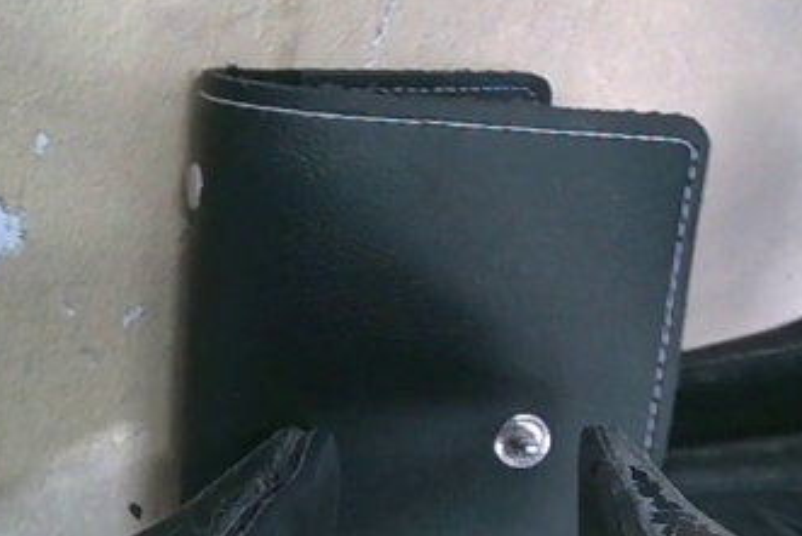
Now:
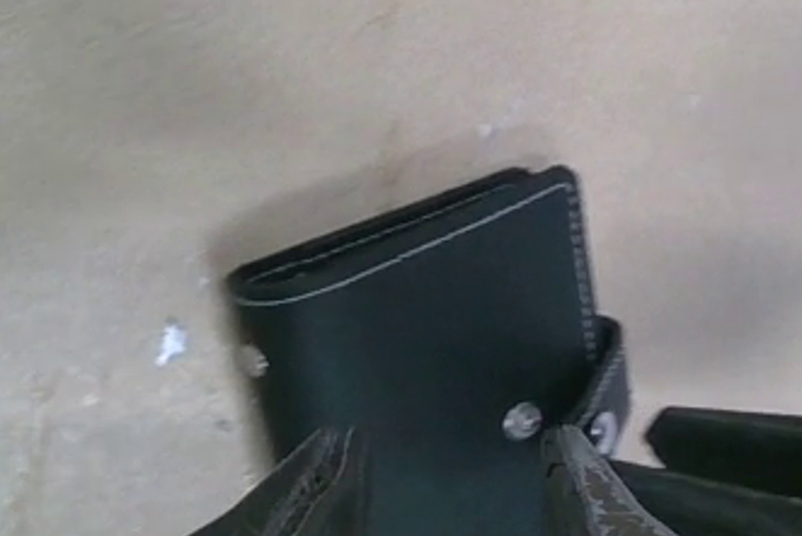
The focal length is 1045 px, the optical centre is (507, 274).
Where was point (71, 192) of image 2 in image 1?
out of view
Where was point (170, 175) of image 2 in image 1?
out of view
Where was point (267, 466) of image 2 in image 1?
[155, 408]
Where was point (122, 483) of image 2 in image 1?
out of view
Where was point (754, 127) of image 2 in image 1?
out of view
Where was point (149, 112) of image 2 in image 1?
out of view
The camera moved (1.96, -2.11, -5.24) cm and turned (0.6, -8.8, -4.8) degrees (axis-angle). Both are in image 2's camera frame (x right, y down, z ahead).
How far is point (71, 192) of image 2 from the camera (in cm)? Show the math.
In image 1: out of view, so can't triangulate
Depth by eye ~ 17.4 cm
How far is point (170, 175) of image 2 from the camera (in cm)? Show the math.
In image 1: out of view, so can't triangulate
Depth by eye ~ 18.3 cm
